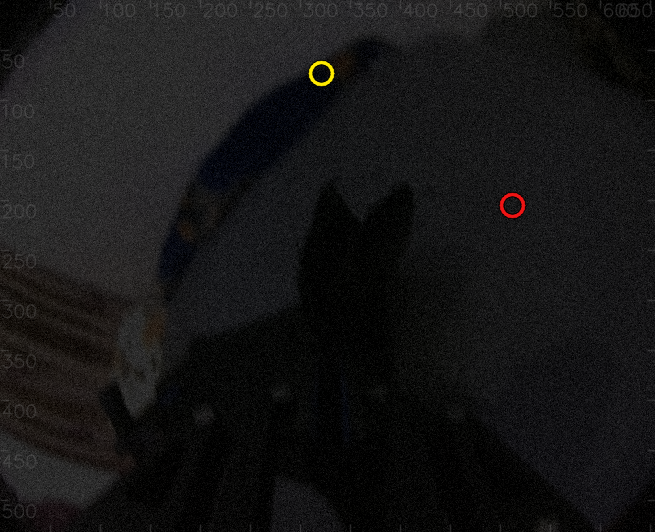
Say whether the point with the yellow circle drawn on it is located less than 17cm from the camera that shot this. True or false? False
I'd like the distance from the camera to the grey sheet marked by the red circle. 14.0cm
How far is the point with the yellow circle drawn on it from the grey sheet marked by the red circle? 38.5cm
